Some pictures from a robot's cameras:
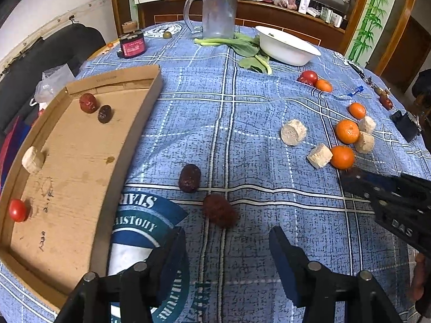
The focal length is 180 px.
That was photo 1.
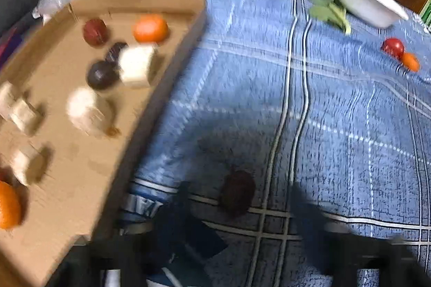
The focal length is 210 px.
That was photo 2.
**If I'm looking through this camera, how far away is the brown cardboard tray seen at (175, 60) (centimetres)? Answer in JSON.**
{"answer_cm": 14.0}

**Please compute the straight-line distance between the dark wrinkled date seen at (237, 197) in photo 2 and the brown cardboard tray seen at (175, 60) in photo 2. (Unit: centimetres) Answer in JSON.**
{"answer_cm": 10.1}

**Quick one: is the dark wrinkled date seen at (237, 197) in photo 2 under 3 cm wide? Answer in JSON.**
{"answer": true}

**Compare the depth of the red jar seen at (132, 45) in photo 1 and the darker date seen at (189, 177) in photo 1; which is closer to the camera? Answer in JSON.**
{"answer": "darker date"}

